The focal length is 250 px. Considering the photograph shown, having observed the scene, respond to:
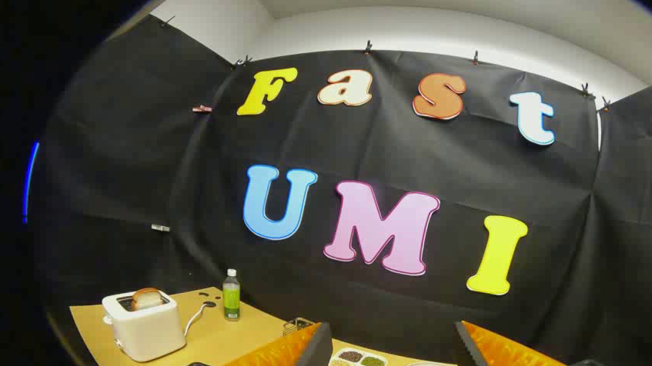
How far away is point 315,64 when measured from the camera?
1092 mm

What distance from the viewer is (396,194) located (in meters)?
0.789

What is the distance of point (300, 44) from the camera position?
4.040ft

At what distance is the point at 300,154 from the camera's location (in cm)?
97.5

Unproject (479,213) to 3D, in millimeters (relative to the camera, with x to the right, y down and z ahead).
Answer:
(469, 97, 667)

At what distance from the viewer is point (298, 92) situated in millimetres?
1072

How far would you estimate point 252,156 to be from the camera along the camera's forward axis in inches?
42.47

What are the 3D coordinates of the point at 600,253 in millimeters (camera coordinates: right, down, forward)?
(886, 226, 423)

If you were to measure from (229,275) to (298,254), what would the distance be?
27.2 cm

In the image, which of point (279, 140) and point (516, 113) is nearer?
point (516, 113)

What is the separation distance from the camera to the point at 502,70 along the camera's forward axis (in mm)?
739

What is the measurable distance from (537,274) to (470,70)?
0.913m

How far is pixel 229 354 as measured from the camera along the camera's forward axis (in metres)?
0.522

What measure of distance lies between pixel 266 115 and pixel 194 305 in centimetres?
95.2

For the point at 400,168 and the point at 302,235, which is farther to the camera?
the point at 302,235

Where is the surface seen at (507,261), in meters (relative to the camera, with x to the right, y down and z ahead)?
(0.552, 0.269, 0.592)

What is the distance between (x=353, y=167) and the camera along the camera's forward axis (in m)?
0.872

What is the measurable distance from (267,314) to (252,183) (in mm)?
604

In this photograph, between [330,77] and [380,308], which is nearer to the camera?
[380,308]

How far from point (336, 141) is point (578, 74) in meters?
1.157

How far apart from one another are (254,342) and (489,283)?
0.792 meters
